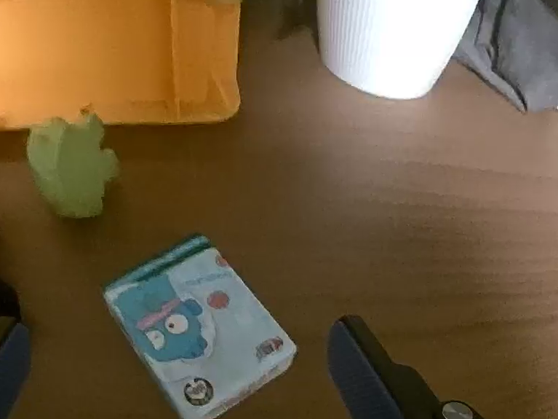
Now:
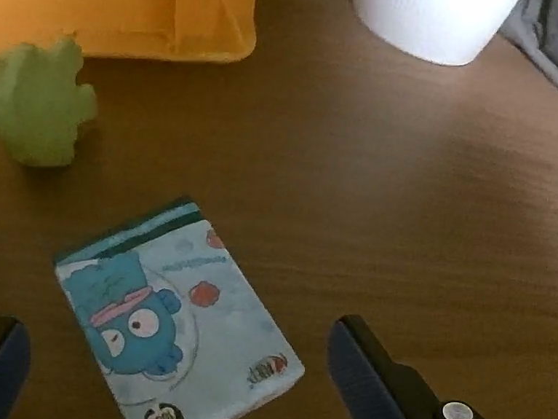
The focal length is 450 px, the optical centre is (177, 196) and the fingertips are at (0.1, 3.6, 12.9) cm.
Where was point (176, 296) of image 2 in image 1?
[198, 303]
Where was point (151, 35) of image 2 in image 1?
[155, 103]
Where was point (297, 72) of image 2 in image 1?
[278, 120]
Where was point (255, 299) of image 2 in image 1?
[255, 300]
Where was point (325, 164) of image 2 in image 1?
[306, 195]
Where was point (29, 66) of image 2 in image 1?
[67, 140]
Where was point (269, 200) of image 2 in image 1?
[262, 229]
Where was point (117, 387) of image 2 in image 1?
[161, 371]
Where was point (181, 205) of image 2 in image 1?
[194, 238]
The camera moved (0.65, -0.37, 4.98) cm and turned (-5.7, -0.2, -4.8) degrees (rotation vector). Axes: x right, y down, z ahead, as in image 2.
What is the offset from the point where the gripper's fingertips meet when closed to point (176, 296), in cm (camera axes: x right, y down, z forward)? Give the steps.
Same point in image 1: (198, 303)
Lens distortion: small
Without the rotation = (198, 303) rotated by (5.7, 0.2, 4.8) degrees = (192, 258)
Shift in y = 258 − 296 = -38 px
Pixels from centre = 258 − 196 = 62 px
Depth = (focal length × move down − pixels from centre × move ahead) ÷ shift = (450 × (-0.37) − 62 × 4.98) ÷ (-38) = (-166.5 − 308.76) ÷ (-38) = -475.26 ÷ (-38) = 12.5 cm
Right of the camera = (x − centre x) × depth ÷ focal length = (176 − 177) × 12.5 ÷ 450 = 0.0 cm
Down from the camera = (y − centre y) × depth ÷ focal length = (296 − 196) × 12.5 ÷ 450 = 2.8 cm
Offset = (right, down, depth) − fingertips = (0.0, 2.8, 12.5) − (0.1, 3.6, 12.9) = (-0.1, -0.8, -0.4) cm
Between the fingers? yes
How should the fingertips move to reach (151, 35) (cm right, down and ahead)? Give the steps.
Same point in image 1: (155, 103)
Lens distortion: too large to triangulate
Estimated depth ≈ 22.3 cm
Right of the camera ≈ -1.3 cm
Down from the camera ≈ -8.3 cm
Offset = (right, down, depth) − fingertips = (-1.3, -8.3, 22.3) − (0.1, 3.6, 12.9) = (-1.4, -11.9, 9.4) cm
Between the fingers? no
